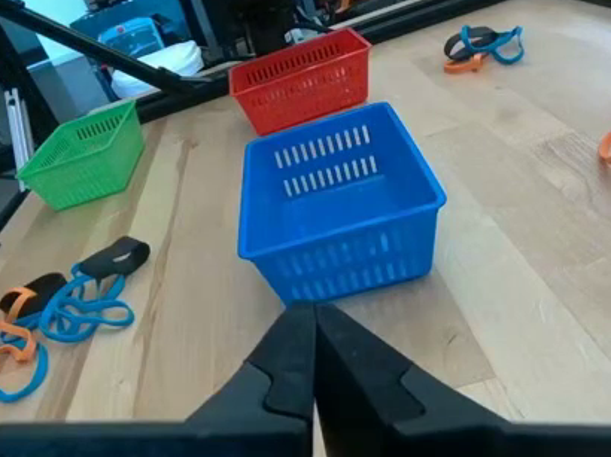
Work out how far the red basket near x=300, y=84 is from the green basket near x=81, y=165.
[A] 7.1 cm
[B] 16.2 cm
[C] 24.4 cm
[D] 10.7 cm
C
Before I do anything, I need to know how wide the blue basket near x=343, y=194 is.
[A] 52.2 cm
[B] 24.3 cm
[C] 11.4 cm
C
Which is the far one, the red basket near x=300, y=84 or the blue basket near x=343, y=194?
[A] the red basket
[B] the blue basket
A
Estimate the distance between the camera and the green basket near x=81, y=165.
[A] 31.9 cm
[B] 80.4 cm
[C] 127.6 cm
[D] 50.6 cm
D
